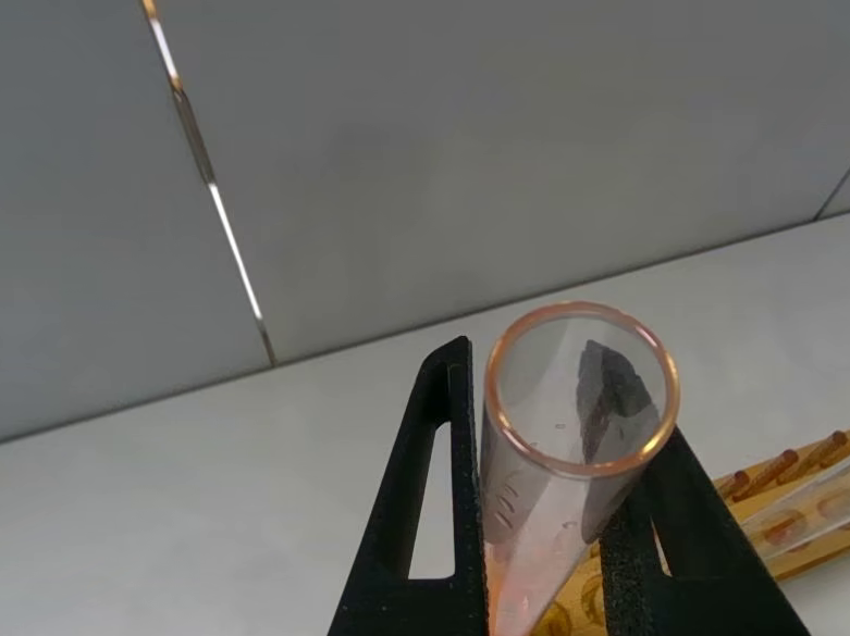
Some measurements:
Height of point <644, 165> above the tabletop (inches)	4.1
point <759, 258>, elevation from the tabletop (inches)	0.0
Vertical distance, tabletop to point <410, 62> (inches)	7.6
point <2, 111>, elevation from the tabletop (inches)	8.1
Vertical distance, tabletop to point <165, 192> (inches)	6.1
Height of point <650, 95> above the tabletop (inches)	6.0
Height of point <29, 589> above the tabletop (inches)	0.0
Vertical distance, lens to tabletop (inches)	15.0
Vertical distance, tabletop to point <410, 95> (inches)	7.0
